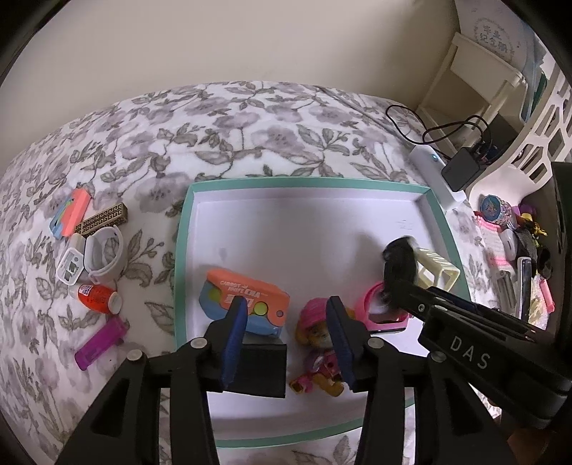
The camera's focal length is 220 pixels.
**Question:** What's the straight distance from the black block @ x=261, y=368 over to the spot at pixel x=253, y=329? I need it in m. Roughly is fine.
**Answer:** About 0.03 metres.

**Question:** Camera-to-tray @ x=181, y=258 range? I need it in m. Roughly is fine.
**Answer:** About 0.17 metres.

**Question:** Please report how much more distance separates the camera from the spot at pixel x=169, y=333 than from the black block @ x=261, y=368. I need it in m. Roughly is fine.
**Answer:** About 0.03 metres.

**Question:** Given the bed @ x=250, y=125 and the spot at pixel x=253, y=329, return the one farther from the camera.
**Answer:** The bed @ x=250, y=125.

